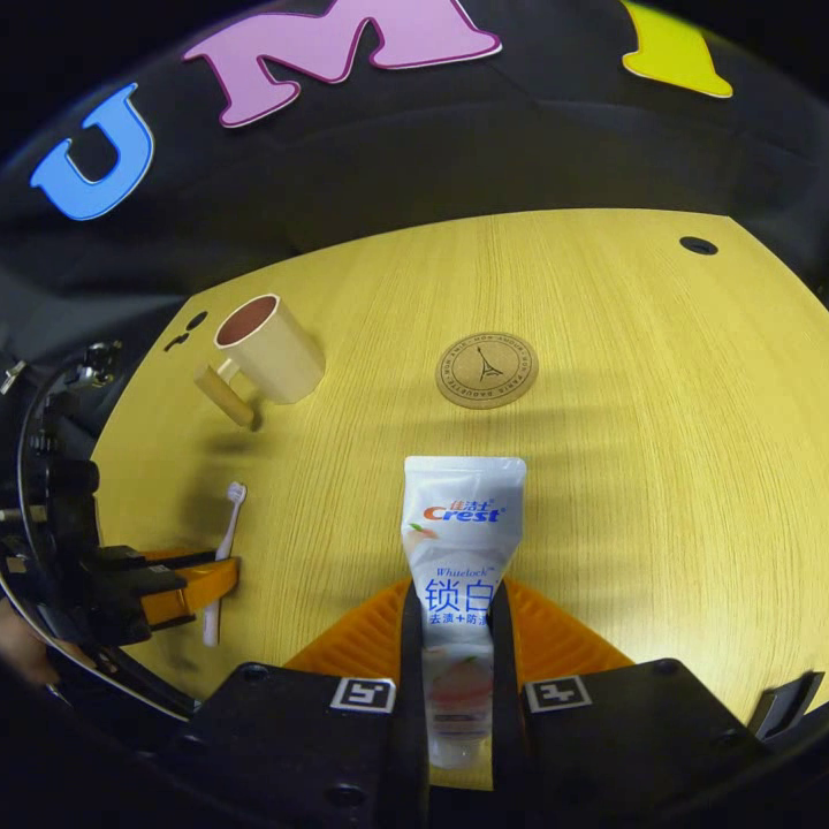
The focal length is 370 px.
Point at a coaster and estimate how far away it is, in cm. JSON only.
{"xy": [487, 369], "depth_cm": 32.4}
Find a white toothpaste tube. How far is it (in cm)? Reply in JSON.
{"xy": [461, 541], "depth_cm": 13.1}
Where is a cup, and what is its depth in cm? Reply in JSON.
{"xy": [270, 349], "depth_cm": 29.8}
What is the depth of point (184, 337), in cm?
53.8
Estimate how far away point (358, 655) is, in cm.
8.4
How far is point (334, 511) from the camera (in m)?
0.276
